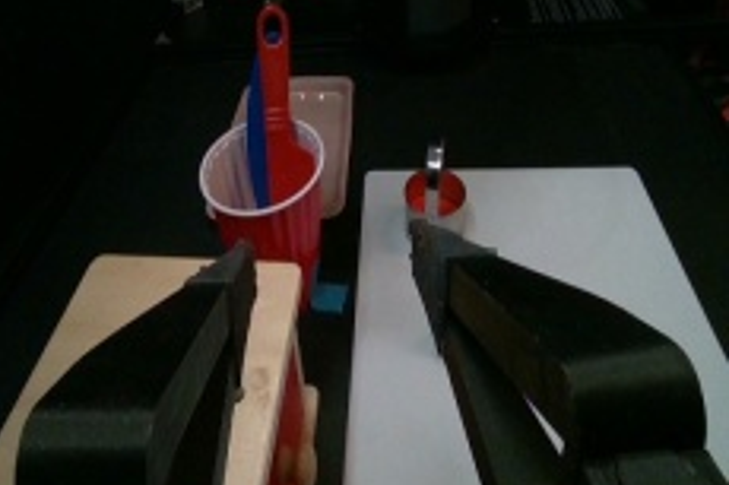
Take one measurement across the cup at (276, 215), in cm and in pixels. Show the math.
Real size ≈ 7.9 cm
Edges: (217, 215), (321, 215)
Size in the image = 321 - 217 = 104 px
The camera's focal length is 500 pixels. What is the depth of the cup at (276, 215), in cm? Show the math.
Distance = focal length × real size / size in the image = 500 × 7.9 / 104 = 38.0 cm
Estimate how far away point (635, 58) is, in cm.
59.4
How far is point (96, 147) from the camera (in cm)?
61.9
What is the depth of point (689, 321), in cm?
37.2
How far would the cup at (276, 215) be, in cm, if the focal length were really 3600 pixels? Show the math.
Distance = focal length × real size / size in the image = 3600 × 7.9 / 104 = 273.5 cm
